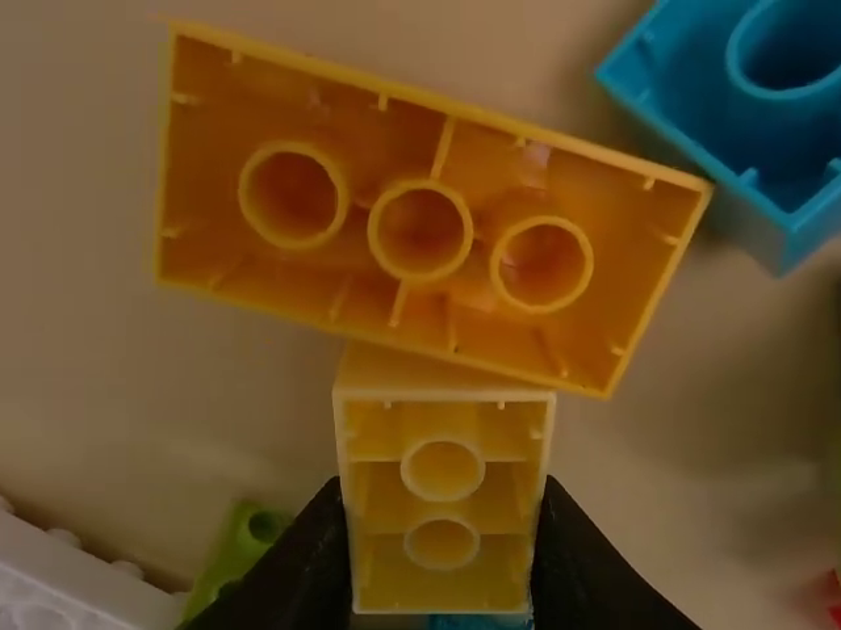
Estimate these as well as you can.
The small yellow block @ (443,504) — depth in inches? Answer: approximately 3.3 inches
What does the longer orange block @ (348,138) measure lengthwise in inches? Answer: approximately 2.5 inches
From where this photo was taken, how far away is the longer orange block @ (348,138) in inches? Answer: approximately 2.6 inches
